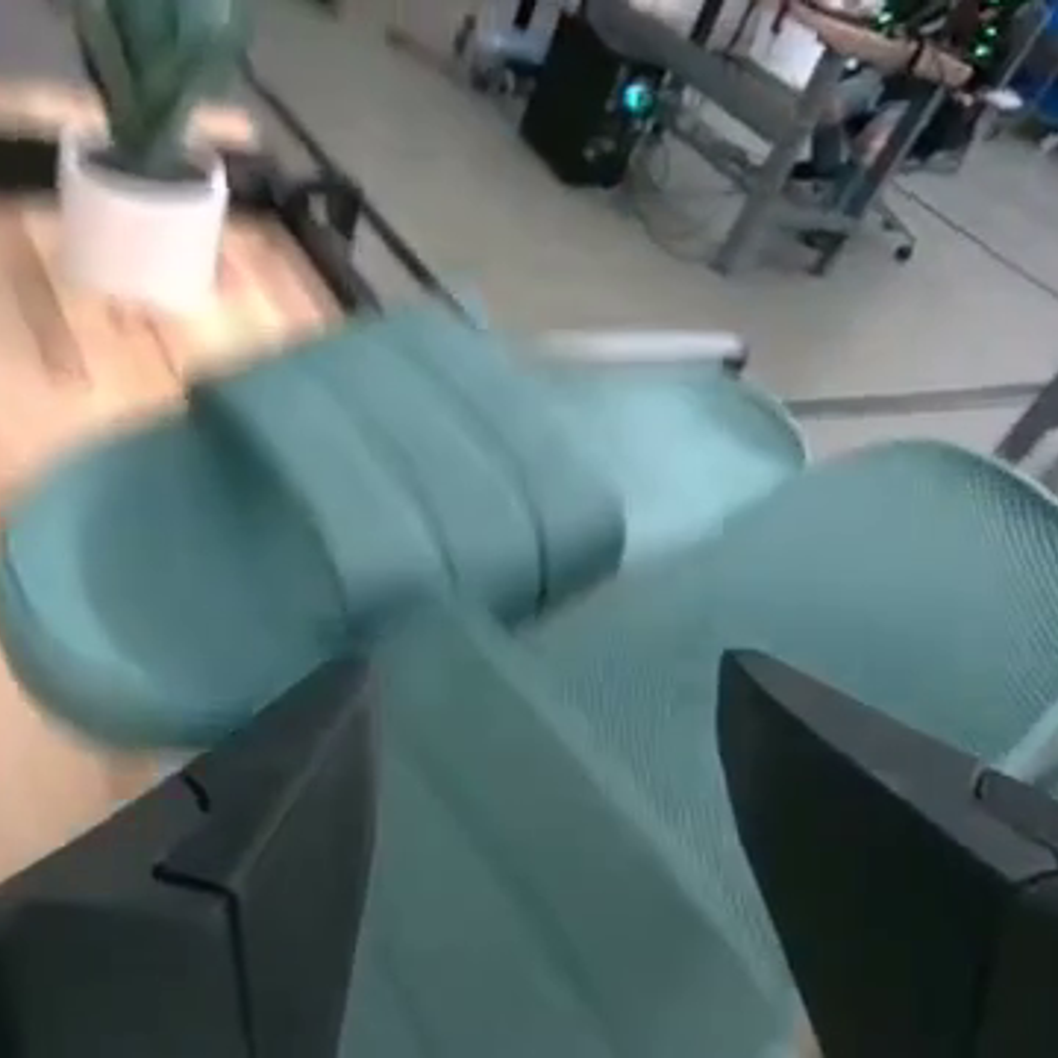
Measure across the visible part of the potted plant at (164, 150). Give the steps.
Actual size ≈ 9.0 cm
Edge pixels: (65, 139), (220, 157)
Size in pixels = √((220 - 65)² + (157 - 139)²) = 156 px
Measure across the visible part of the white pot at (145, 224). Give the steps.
Actual size ≈ 8.9 cm
Edge pixels: (64, 210), (220, 238)
Size in pixels = √((220 - 64)² + (238 - 210)²) = 158 px
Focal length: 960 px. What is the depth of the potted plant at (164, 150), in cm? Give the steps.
Distance from the camera = focal length · actual size / size in pixels = 960 · 9.0 / 156 = 55.4 cm
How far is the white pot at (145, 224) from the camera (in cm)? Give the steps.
Distance from the camera = focal length · actual size / size in pixels = 960 · 8.9 / 158 = 54.1 cm
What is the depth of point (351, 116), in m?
3.367
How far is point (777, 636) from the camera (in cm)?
21.4
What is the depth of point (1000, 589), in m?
0.212
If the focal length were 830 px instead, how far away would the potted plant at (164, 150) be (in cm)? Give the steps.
Distance from the camera = focal length · actual size / size in pixels = 830 · 9.0 / 156 = 47.9 cm
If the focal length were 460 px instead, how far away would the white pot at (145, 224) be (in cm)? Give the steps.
Distance from the camera = focal length · actual size / size in pixels = 460 · 8.9 / 158 = 25.9 cm
